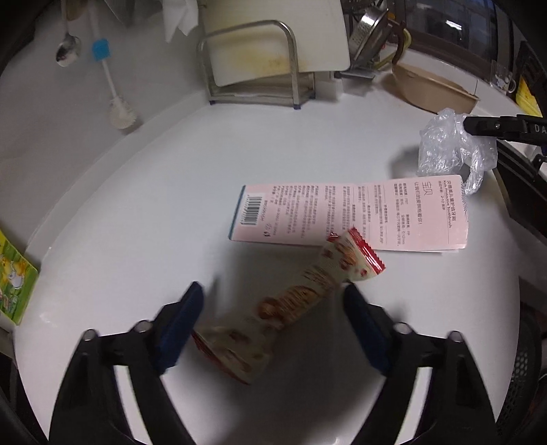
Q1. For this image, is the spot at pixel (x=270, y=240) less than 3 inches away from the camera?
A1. No

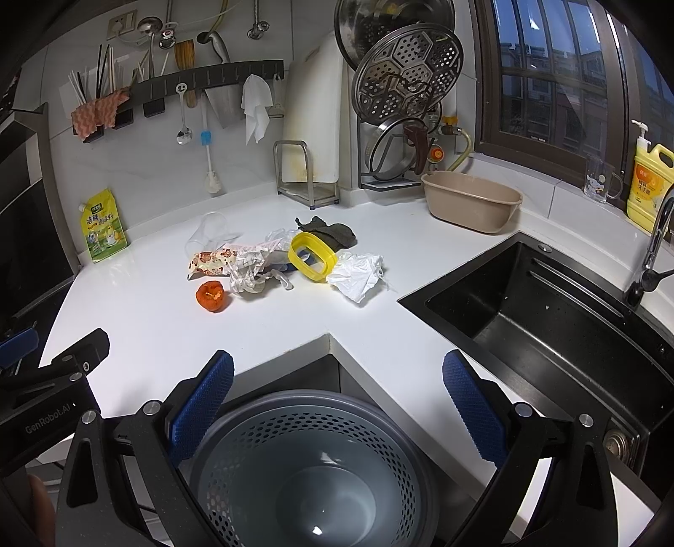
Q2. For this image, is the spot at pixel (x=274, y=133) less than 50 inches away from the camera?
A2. Yes

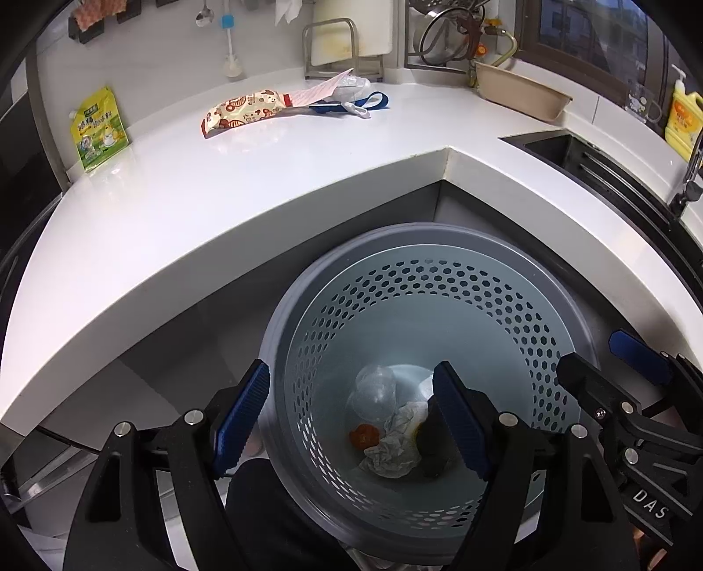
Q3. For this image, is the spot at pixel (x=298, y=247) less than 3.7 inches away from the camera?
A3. No

